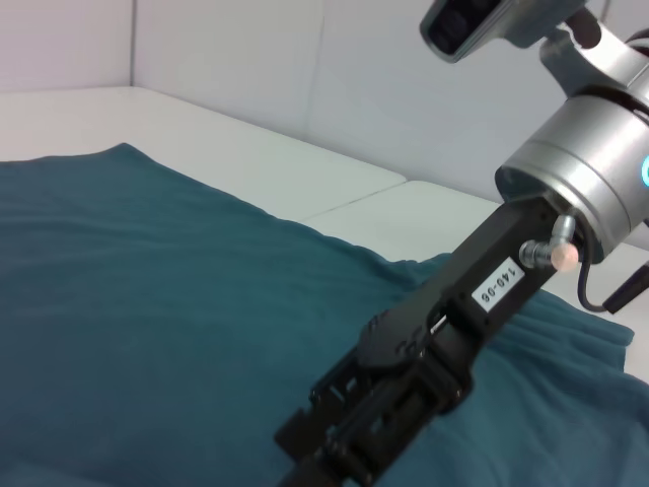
Q1. I want to know how far the spot at pixel (298, 206) is from the camera. I need it in cm. Tell me briefly.
A1. It's roughly 70.3 centimeters from the lens.

Q2. The spot at pixel (414, 288) is how far from the camera? I need it in cm. Tell me briefly.
A2. The spot at pixel (414, 288) sits about 54.0 centimeters away.

Q3. I'd like to know the distance between the spot at pixel (298, 206) and the spot at pixel (414, 288). I need it in cm. Tell me briefly.
A3. 21.1 centimeters

Q4. What distance is the spot at pixel (76, 98) from the camera at? I need it in cm. Tell me briefly.
A4. Roughly 98.5 centimeters.

